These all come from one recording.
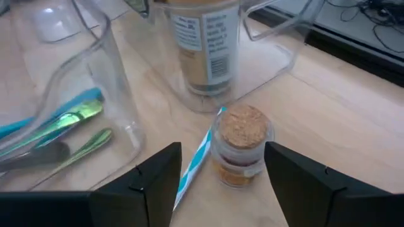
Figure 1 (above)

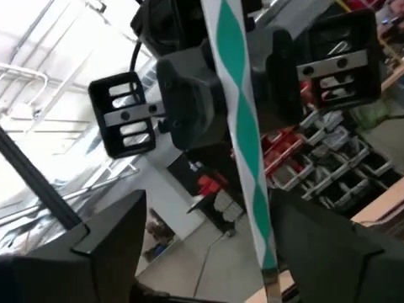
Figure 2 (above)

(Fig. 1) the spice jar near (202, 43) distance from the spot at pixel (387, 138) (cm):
17
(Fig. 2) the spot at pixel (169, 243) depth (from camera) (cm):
489
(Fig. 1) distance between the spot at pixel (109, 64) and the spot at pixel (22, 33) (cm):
20
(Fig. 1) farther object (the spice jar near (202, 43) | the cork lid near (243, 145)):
spice jar
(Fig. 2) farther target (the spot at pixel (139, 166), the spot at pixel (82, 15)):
spot at pixel (139, 166)
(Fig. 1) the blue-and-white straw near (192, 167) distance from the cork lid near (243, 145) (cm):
6
